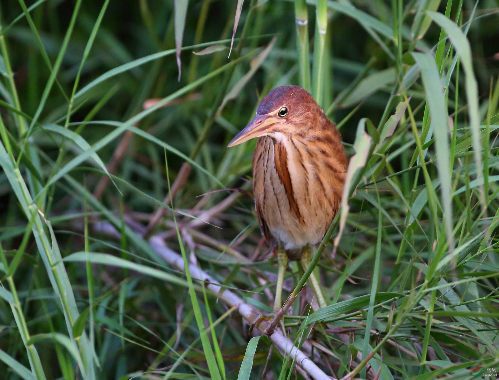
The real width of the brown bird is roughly 104 millimetres.
